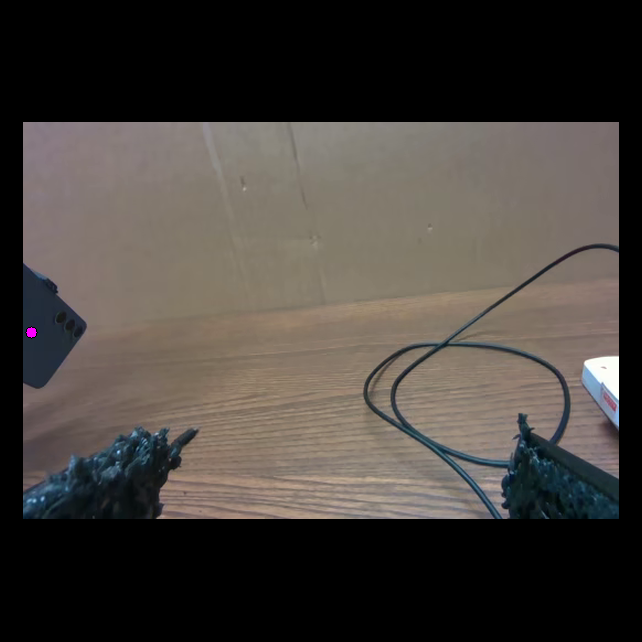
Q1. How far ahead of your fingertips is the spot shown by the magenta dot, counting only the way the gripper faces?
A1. 0.198 metres

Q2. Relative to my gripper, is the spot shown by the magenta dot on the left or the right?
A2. left

